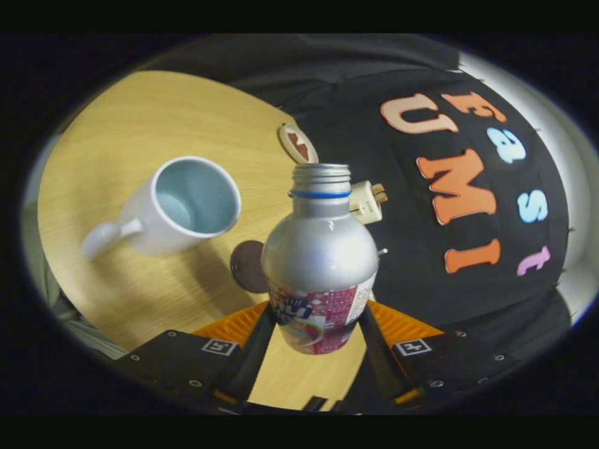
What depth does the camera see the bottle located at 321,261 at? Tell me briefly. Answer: Estimated at 0.093 metres.
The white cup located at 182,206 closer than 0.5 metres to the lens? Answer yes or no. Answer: Yes.
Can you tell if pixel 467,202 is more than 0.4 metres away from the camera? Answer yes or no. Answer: Yes.
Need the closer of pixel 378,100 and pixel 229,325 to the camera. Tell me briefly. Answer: Pixel 229,325 is nearer the lens.
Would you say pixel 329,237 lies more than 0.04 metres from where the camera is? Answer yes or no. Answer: Yes.
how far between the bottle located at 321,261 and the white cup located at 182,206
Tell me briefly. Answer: Around 0.208 metres, point to point.
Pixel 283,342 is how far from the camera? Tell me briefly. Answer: That's 0.311 metres.
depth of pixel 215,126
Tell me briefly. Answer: The camera is 0.343 metres from pixel 215,126.
